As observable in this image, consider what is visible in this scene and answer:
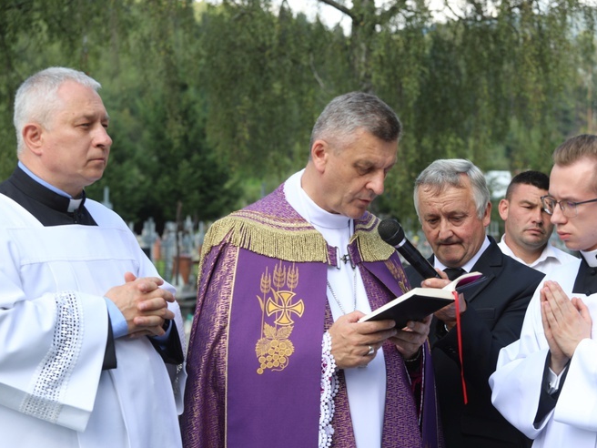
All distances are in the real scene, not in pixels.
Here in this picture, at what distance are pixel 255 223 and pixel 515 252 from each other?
2427mm

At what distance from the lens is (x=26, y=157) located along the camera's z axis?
3273mm

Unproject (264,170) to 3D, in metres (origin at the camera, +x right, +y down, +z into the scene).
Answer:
(-0.57, -0.88, 14.25)

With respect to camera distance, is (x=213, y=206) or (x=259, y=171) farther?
(x=213, y=206)

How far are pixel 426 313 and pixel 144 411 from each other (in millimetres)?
1140

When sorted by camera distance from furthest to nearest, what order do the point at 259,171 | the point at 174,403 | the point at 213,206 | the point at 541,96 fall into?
the point at 213,206, the point at 259,171, the point at 541,96, the point at 174,403

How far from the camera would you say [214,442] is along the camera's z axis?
3.56 metres

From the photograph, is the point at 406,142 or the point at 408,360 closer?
the point at 408,360

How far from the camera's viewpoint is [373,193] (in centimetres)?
365

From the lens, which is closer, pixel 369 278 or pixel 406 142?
pixel 369 278

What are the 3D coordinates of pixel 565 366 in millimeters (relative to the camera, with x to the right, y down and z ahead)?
(1051, 561, 3360)

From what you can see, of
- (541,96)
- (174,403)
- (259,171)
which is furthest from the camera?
(259,171)

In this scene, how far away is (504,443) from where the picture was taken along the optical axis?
4.00 m

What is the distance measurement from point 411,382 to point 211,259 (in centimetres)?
109

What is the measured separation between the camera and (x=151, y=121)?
33.7m

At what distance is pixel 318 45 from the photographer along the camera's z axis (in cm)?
1267

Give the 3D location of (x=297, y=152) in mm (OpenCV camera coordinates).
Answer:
(-21, -1128, 13557)

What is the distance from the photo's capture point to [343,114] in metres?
3.63

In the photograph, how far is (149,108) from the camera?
109 ft

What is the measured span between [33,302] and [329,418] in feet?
4.33

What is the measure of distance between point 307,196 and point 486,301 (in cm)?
109

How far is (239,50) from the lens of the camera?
41.2 feet

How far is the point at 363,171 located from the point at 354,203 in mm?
152
